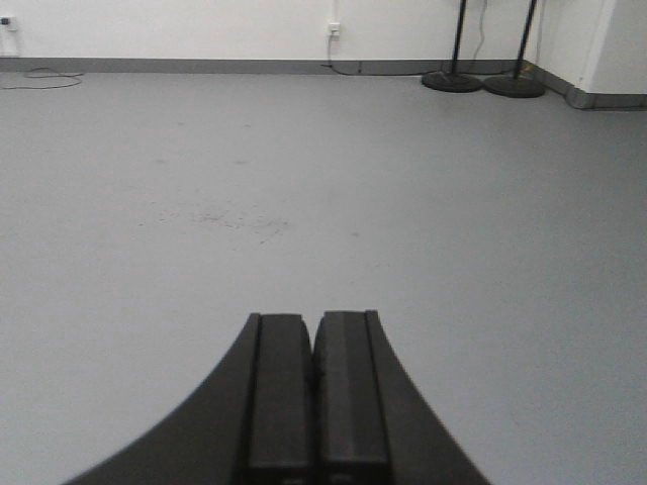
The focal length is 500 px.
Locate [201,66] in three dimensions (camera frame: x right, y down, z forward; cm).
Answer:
(-73.3, -103.9, 330.2)

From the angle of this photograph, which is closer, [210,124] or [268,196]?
[268,196]

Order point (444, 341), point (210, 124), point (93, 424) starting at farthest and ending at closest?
point (210, 124) → point (444, 341) → point (93, 424)

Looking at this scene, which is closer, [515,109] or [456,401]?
[456,401]

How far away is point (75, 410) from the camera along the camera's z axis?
1106 mm

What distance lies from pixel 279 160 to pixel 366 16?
1.530 metres

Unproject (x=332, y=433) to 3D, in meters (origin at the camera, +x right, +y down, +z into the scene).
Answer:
(0.004, 0.044, 0.105)

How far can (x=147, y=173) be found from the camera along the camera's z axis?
2.081 m

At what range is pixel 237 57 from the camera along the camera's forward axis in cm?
329.7

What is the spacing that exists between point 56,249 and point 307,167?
3.392 ft

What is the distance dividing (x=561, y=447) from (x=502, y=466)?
0.147m

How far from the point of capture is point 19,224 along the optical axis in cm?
173.0

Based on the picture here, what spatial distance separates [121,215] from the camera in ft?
5.906

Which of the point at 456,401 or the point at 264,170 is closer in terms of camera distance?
the point at 456,401

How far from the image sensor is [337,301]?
56.39 inches

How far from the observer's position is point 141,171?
2.098m

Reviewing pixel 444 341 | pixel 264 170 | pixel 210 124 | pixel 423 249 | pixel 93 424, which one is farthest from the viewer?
pixel 210 124

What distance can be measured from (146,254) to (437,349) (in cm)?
93.9

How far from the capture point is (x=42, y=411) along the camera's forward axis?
43.33 inches

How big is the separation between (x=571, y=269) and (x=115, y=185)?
1.678 m

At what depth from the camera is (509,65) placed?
11.164 ft

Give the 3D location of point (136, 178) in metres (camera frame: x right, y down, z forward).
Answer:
(-0.718, -0.183, 2.043)

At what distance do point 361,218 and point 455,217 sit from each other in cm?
34.9
